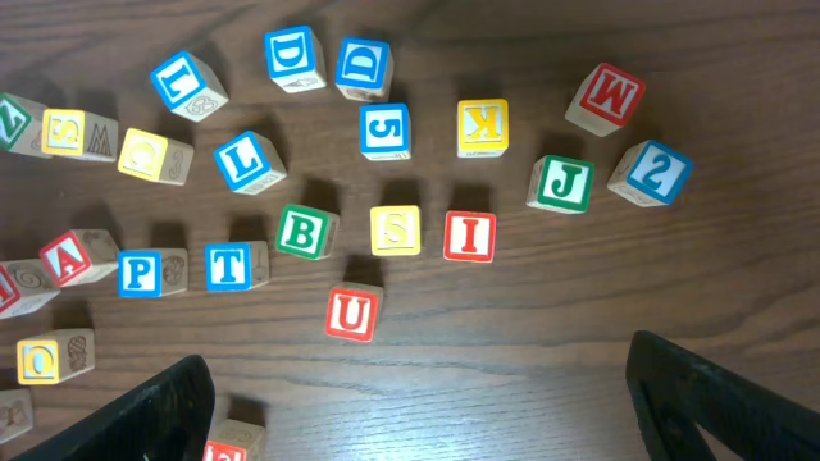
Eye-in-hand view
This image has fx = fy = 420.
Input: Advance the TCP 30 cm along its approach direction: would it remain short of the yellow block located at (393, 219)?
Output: no
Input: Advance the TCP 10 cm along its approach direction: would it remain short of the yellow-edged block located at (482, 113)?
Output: yes
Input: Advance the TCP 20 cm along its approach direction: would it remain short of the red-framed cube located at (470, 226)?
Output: no
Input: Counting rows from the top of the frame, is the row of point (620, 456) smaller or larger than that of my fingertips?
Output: larger
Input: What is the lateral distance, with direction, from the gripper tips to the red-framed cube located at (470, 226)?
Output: 38 mm to the right
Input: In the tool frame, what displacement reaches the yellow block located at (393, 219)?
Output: 8 mm to the left, 31 mm down and 164 mm forward
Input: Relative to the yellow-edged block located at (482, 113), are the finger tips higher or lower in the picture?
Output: lower
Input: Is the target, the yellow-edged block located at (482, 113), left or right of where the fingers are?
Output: right
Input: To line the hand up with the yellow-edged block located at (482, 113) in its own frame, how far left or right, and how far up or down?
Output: 45 mm to the right and 30 mm up
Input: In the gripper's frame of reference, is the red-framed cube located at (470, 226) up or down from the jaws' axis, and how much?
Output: 32 mm down
